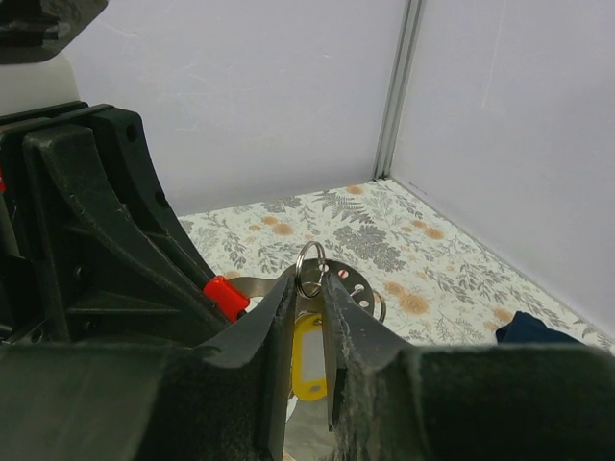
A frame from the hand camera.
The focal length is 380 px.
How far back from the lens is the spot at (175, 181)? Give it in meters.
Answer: 0.764 meters
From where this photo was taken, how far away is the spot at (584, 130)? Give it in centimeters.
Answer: 55.6 centimeters
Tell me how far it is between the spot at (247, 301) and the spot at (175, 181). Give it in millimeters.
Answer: 644 millimeters
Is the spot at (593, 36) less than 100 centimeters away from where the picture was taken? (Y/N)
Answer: Y
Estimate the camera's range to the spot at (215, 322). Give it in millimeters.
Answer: 168 millimeters
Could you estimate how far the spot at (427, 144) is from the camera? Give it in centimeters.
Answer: 84.5 centimeters
